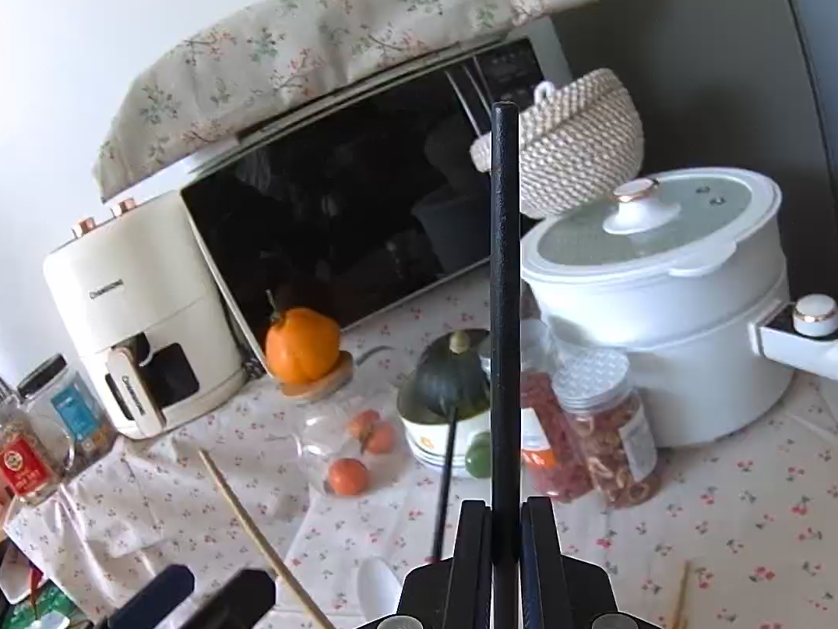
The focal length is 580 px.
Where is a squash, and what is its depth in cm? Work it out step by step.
Location: (301, 342)
Edges: (302, 308), (302, 385)
Size in the image = 385 - 308 = 77 px
Real size: about 7.7 cm
Depth = focal length * real size / size in the image = 580 * 7.7 / 77 = 58.0 cm
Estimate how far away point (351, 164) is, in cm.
61.8
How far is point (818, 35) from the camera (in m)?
0.448
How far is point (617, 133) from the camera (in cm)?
50.3
